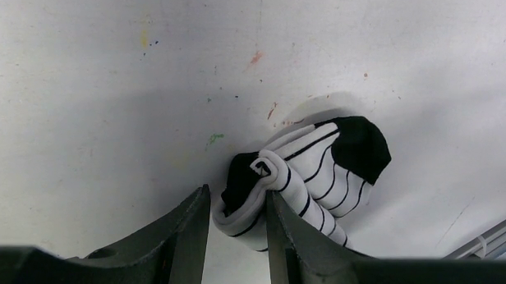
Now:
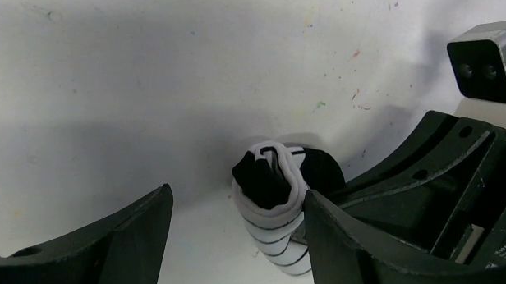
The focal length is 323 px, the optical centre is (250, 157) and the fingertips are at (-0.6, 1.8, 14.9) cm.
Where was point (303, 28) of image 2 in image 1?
[143, 49]
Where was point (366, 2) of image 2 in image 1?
out of view
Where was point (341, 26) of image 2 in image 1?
[213, 28]
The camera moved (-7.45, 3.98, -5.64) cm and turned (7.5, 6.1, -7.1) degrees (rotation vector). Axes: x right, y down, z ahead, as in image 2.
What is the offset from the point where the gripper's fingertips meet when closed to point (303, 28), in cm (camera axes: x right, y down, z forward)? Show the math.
Match in image 1: (143, 49)
Lens distortion: small
Without the rotation = (143, 49) rotated by (-7.5, -6.1, 7.1) degrees = (120, 77)
Parallax in x = 120 - 303 = -183 px
Pixels from centre = 120 - 250 = -130 px
Depth = (focal length * move right - pixels from centre * move ahead) / parallax = (323 * (-7.45) - (-130) * (-5.64)) / (-183) = (-2406.35 - 733.2) / (-183) = -3139.55 / (-183) = 17.2 cm
Right of the camera = (x - centre x) * depth / focal length = (303 - 250) * 17.2 / 323 = 2.8 cm
Down from the camera = (y - centre y) * depth / focal length = (28 - 157) * 17.2 / 323 = -6.9 cm
Offset = (right, down, depth) - fingertips = (2.8, -6.9, 17.2) - (-0.6, 1.8, 14.9) = (3.4, -8.7, 2.3) cm
Would the fingertips close on that exact spot? no
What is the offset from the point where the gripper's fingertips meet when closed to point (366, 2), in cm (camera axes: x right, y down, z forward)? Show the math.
Match in image 1: out of view, so can't triangulate
Depth by eye ≈ 18.7 cm
Right of the camera ≈ 6.8 cm
Down from the camera ≈ -9.1 cm
Offset = (right, down, depth) - fingertips = (6.8, -9.1, 18.7) - (-0.6, 1.8, 14.9) = (7.4, -10.9, 3.8) cm
Would the fingertips close on that exact spot? no
